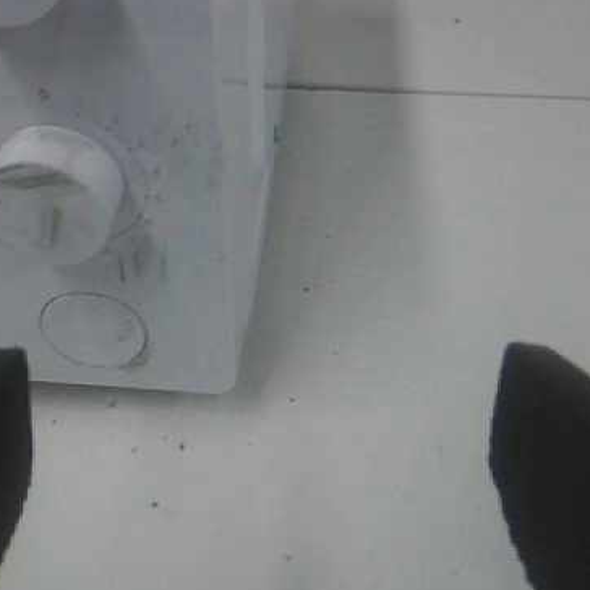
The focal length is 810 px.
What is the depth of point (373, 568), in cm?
25.3
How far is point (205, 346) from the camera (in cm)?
27.0
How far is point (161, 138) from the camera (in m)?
0.220
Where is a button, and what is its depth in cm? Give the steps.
Position in the image: (93, 329)
Endpoints: (41, 330), (145, 330)
Size in the image = 145 − 41 = 104 px
True size ≈ 3.6 cm
Depth = focal length × true size / size in the image = 810 × 3.6 / 104 = 28.0 cm
